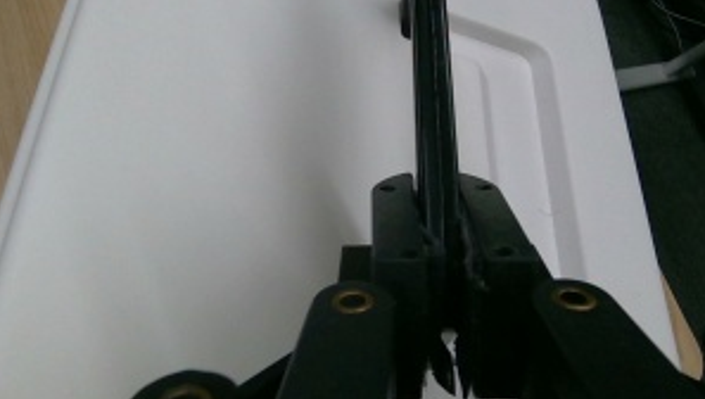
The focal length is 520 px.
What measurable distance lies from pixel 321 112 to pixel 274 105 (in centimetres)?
2.1

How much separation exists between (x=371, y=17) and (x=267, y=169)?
10.1 centimetres

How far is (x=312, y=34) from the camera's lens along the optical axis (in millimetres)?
235

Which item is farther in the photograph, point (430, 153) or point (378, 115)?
point (378, 115)

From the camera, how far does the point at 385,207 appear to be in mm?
98

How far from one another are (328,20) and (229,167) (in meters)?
0.091

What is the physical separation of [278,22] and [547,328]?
0.198 metres

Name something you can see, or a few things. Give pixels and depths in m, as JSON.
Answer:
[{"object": "lid", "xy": [243, 134], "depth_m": 0.206}, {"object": "handle", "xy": [430, 74], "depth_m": 0.109}]

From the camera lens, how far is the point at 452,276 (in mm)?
90

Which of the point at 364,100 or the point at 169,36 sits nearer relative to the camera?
the point at 169,36

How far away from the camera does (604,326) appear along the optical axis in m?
0.065

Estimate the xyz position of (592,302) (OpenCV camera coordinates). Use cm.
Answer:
(3.3, 1.4, 7.0)

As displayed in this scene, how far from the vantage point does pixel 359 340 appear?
66mm

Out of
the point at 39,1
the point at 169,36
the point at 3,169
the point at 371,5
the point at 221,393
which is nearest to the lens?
the point at 221,393

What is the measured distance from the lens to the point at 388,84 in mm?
243

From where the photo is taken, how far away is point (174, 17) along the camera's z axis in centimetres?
21.0

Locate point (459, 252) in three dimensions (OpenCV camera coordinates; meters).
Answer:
(0.019, 0.009, 0.091)

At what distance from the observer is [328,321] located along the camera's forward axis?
70 mm
